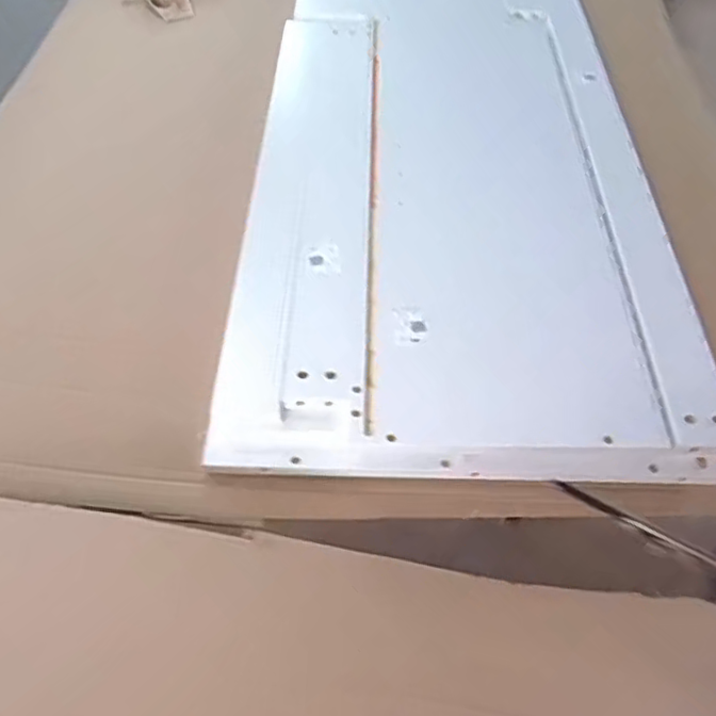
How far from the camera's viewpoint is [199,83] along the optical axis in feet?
3.74

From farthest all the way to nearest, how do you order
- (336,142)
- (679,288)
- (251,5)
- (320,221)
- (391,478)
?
1. (251,5)
2. (336,142)
3. (320,221)
4. (679,288)
5. (391,478)

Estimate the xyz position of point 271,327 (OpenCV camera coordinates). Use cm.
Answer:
(-9.7, -3.4, 74.5)

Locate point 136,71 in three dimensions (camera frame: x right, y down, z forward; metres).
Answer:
(-0.381, -0.494, 1.167)

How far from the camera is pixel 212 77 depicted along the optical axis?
3.761ft

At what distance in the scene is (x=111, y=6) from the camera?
1.30 m

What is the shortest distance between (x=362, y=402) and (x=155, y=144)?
2.105 feet

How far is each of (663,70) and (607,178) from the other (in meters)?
0.69

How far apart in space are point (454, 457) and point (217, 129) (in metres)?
0.72

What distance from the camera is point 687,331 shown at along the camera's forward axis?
73.3cm

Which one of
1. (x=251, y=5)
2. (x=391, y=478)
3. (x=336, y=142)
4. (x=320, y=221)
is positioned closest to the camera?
(x=391, y=478)

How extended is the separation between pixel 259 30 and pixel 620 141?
667mm

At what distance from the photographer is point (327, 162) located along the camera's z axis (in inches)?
36.05

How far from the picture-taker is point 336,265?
31.37 inches

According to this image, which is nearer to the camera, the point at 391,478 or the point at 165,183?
the point at 391,478

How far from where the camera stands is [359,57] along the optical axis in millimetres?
1102

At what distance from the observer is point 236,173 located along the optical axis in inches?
41.52

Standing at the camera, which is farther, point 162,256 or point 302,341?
point 162,256

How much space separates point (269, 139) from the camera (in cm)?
99.8

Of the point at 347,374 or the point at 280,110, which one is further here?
the point at 280,110

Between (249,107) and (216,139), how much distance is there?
83 mm

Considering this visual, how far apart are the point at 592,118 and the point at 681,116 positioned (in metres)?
0.63

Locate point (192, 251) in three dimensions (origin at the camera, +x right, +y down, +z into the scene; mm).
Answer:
(-247, -158, 1000)
